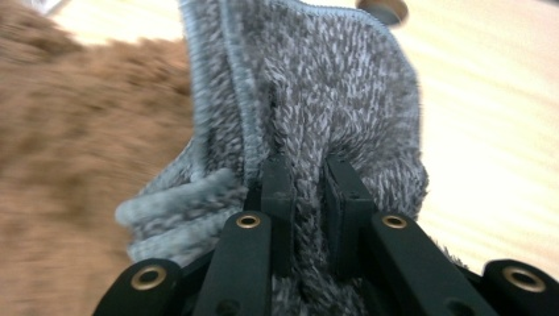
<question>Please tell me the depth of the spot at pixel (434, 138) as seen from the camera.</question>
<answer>22.0 centimeters</answer>
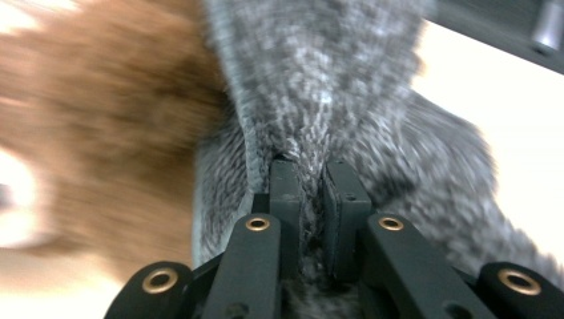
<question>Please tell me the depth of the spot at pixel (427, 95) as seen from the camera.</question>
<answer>29.2 centimeters</answer>
